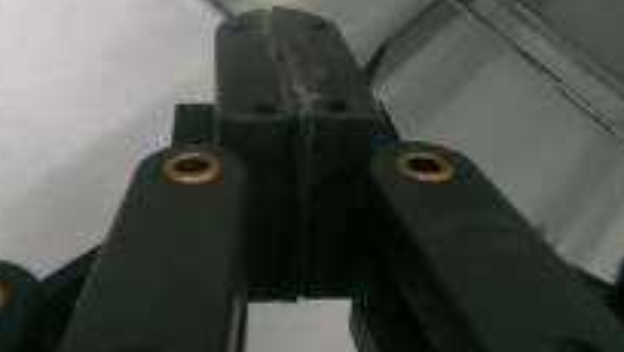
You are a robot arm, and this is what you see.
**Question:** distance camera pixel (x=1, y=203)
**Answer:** 11.5 centimeters

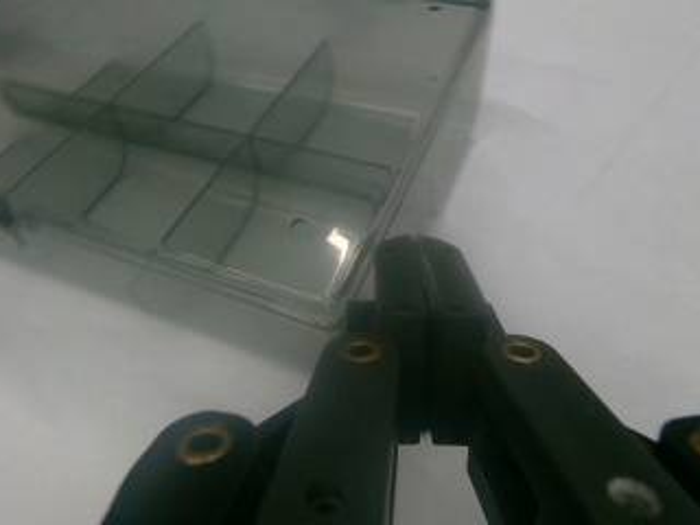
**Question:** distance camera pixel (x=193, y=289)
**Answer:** 15.0 centimeters

